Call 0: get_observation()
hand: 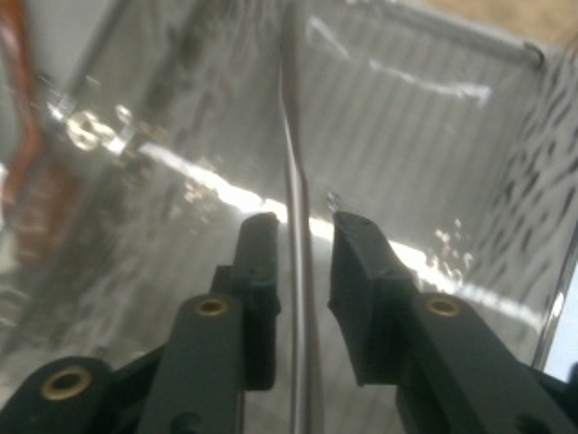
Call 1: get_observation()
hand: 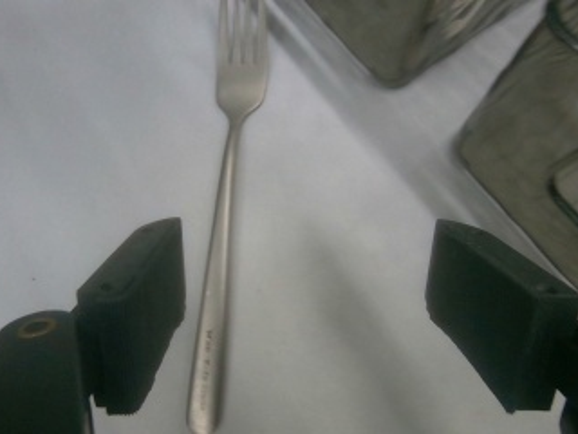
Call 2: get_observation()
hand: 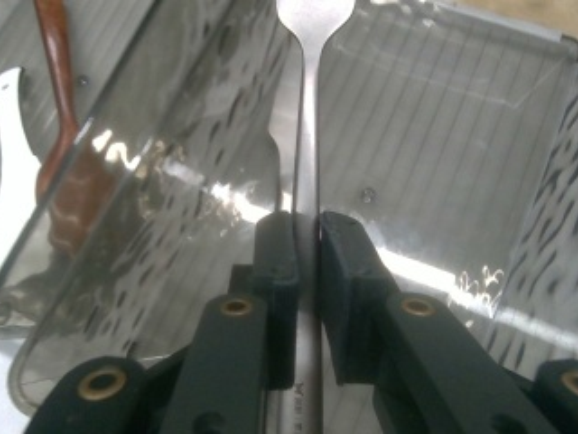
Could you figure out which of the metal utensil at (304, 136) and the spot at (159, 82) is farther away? The spot at (159, 82)
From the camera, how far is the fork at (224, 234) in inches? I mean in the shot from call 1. About 6.5 inches
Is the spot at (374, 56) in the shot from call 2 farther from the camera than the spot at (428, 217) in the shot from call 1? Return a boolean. True
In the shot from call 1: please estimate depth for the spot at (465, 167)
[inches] About 6.6 inches
